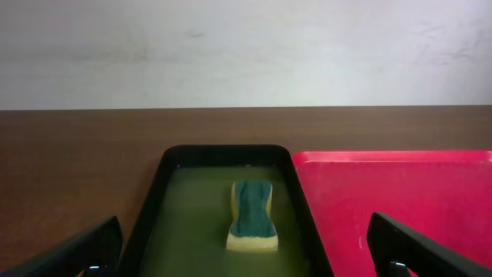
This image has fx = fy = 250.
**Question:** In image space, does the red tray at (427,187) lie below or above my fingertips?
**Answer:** Above.

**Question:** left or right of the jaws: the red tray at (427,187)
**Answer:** Right.

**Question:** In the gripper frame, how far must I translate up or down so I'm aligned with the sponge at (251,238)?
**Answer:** Down 0.136 metres.

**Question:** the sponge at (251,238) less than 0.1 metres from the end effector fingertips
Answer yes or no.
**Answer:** No.

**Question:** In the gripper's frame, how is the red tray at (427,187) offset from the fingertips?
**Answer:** Right 0.277 metres, down 0.161 metres, forward 0.237 metres.

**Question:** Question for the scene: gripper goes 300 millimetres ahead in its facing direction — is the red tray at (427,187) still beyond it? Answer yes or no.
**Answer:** No.

